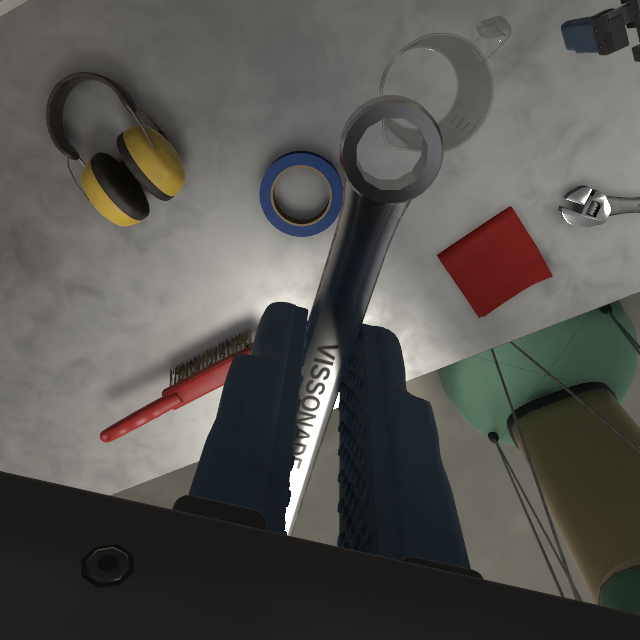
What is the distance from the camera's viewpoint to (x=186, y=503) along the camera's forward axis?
77 millimetres

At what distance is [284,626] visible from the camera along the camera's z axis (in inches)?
2.16

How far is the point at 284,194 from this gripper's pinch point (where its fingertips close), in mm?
692

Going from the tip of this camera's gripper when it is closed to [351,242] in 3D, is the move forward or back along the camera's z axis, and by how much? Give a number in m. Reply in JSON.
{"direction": "back", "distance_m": 0.019}

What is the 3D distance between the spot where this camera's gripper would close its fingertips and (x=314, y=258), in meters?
0.709

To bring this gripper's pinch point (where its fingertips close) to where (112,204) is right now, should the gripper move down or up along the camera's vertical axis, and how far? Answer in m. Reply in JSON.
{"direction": "up", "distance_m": 0.152}

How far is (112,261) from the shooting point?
86.3 cm

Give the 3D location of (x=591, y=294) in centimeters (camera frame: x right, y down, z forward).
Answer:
(39.8, -3.7, 87.0)

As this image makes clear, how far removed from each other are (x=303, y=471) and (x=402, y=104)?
0.324 ft

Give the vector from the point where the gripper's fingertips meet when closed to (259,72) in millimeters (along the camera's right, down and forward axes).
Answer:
(-78, -323, 604)

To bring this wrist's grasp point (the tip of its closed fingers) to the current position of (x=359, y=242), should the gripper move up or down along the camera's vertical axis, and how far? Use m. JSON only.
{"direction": "up", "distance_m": 0.025}

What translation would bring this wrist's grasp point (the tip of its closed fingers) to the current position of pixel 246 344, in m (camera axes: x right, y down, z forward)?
(-0.110, 0.029, 0.726)

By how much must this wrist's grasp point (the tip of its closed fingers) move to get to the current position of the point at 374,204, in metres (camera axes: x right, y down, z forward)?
(0.011, -0.032, -0.023)

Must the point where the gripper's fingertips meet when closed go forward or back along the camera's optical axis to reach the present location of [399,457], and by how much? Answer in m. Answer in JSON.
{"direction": "back", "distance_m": 0.050}

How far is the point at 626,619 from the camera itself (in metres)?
0.067

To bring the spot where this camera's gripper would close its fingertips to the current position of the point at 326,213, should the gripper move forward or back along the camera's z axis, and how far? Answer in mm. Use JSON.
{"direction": "forward", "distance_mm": 651}

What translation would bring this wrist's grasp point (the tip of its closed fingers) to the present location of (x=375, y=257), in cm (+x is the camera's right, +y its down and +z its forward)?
(1.1, -2.1, -1.8)

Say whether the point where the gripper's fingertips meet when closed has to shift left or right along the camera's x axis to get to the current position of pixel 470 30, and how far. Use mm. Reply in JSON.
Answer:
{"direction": "right", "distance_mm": 185}
